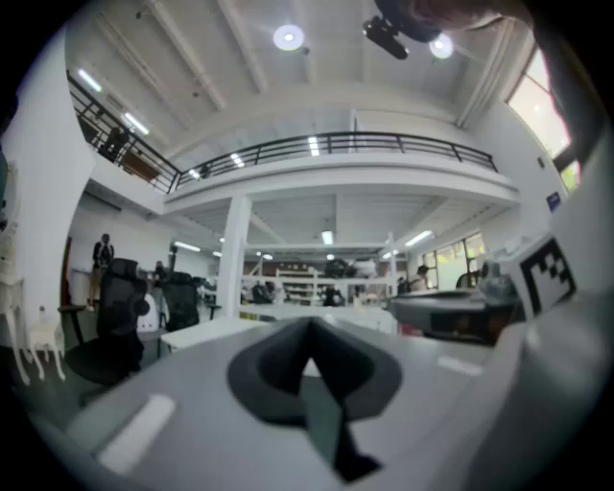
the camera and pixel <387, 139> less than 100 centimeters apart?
no
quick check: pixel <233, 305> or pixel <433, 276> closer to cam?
pixel <233, 305>
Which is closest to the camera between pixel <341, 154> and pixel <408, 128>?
pixel <341, 154>
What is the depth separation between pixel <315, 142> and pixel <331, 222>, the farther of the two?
roughly 120 centimeters
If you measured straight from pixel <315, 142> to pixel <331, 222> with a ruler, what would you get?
roughly 182 centimeters
